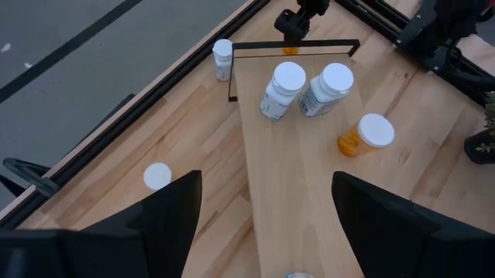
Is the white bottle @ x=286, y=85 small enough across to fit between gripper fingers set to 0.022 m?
Nope
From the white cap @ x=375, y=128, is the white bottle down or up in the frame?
up
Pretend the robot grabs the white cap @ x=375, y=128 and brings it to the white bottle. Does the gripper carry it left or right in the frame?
left
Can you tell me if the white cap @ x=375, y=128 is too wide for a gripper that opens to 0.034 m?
Yep
